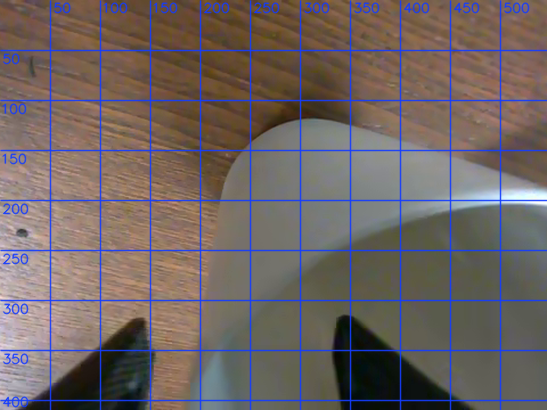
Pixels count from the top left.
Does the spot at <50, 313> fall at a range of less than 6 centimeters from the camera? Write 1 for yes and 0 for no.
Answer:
0
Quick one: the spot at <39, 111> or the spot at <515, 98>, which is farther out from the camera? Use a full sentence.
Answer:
Of the spot at <515, 98> and the spot at <39, 111>, the one sitting further away is the spot at <515, 98>.
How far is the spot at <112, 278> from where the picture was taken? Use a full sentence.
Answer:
The depth of the spot at <112, 278> is 14.0 centimeters.
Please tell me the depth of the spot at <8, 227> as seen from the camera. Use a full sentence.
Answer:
The picture puts the spot at <8, 227> at a depth of 12.5 centimeters.
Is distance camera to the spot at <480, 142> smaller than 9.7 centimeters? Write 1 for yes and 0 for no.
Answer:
0
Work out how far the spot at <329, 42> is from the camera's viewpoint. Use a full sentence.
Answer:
The spot at <329, 42> is at a depth of 12.1 centimeters.
